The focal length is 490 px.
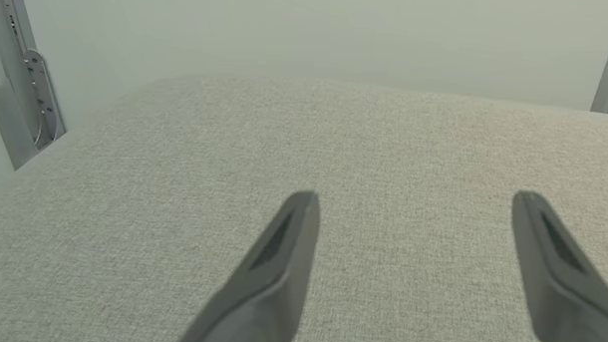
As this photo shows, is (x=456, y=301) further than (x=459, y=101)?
No

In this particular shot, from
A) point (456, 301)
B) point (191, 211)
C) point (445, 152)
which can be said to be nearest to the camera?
point (456, 301)

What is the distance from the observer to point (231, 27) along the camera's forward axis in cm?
81.8

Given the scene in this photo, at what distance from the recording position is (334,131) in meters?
0.41

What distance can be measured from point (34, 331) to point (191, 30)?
0.65m

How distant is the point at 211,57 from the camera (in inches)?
33.65

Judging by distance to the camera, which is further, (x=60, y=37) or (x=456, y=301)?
(x=60, y=37)

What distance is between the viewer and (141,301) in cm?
27.4

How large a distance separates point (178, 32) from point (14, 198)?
1.750 feet

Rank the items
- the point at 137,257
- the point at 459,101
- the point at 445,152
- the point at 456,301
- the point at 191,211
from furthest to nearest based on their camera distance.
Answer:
the point at 459,101, the point at 445,152, the point at 191,211, the point at 137,257, the point at 456,301

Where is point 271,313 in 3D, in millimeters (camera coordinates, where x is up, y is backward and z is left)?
(-23, -80, 5)

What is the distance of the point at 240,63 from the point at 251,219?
22.62 inches

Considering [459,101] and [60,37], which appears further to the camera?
[60,37]

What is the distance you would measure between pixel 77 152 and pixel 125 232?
13.2 cm

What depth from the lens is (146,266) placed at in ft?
0.96

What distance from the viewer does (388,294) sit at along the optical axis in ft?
0.86

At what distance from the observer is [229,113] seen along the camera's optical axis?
45.7 centimetres

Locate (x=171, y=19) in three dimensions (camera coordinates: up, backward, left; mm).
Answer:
(245, -833, 207)

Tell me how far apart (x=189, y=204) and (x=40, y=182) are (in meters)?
0.12

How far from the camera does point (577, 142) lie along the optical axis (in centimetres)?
40.0

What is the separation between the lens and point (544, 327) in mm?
77

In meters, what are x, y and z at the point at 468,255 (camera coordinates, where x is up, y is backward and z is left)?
(-0.051, -0.282, -0.100)
